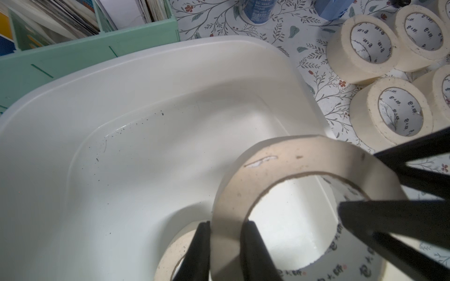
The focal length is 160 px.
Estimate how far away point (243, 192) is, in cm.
7.8
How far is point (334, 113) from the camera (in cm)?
28.6
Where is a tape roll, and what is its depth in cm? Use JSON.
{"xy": [368, 37], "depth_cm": 30.9}
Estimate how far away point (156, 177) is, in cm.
23.0
